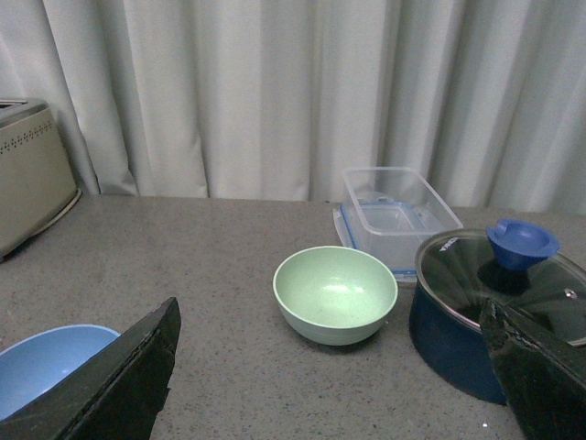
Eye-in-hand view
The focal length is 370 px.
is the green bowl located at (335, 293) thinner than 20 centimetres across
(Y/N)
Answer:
Y.
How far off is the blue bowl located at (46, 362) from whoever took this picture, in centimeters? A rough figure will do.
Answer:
34
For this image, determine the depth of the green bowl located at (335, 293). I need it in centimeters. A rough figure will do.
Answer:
45
